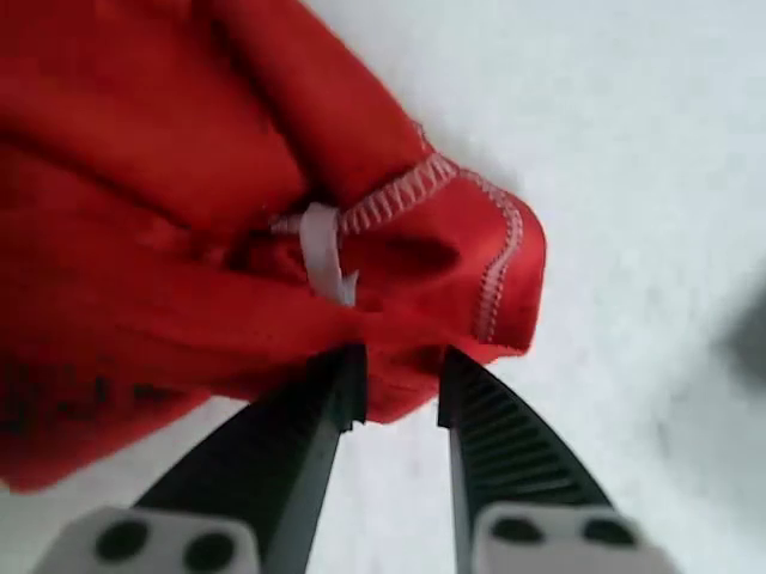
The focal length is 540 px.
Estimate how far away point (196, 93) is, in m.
0.122
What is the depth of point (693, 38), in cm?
14.9
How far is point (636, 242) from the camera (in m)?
0.158
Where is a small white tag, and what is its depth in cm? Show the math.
Pixel: (320, 254)
Edge pixels: (310, 206), (341, 303)
Size in the image = sqrt((341 - 310)**2 + (303 - 206)**2) = 102 px
True size ~ 2.4 cm
Distance from the camera = focal length * true size / size in the image = 540 * 2.4 / 102 = 12.7 cm
